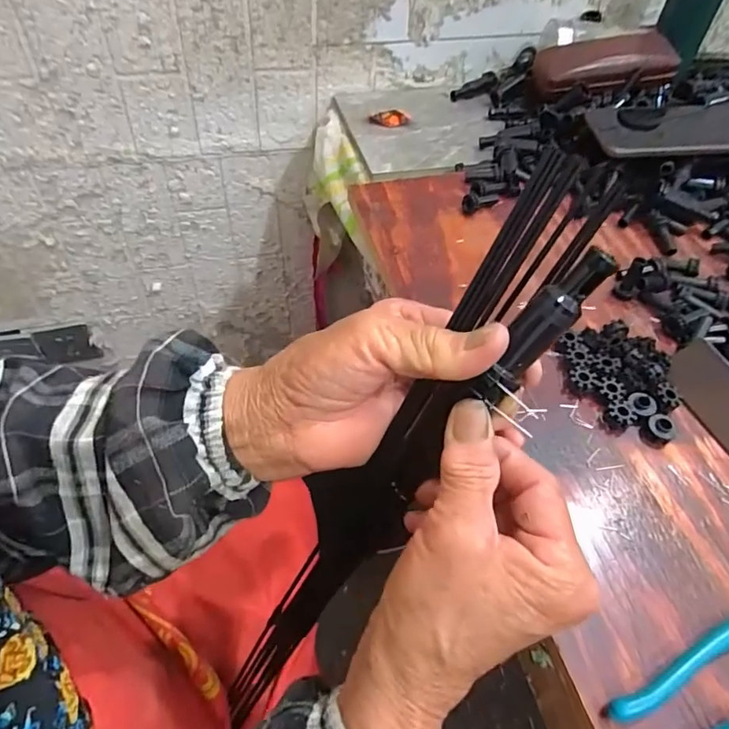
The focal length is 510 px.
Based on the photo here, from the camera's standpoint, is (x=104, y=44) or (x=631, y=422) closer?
(x=631, y=422)

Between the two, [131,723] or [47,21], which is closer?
[131,723]

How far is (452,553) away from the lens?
7.46 inches

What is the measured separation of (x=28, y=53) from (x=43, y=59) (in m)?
0.01

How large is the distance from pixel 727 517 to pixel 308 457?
265 millimetres

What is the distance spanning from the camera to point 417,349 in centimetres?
21.0

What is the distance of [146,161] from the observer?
27.04 inches

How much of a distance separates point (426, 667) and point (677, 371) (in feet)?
0.95

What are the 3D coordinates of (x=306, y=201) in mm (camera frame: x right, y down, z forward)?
(-88, -248, 780)

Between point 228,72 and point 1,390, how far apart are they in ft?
1.76

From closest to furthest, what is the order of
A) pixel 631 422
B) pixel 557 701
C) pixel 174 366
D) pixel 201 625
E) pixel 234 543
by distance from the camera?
pixel 174 366 < pixel 631 422 < pixel 201 625 < pixel 234 543 < pixel 557 701

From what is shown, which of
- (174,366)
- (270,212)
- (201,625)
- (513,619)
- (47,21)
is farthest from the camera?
(270,212)

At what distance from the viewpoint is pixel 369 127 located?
63.8cm

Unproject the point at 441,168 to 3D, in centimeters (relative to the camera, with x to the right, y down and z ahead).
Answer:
(8.5, -21.8, 57.3)

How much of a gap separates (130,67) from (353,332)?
577mm

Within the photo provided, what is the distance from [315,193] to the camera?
2.490 feet

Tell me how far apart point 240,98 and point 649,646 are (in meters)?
0.70

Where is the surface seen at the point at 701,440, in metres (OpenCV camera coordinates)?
(0.229, 0.051, 0.350)

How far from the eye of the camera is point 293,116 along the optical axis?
695mm

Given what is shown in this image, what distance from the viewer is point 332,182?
2.068 feet

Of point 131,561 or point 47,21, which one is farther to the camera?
point 47,21

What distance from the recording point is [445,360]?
0.680 feet

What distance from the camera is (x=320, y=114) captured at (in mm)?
701
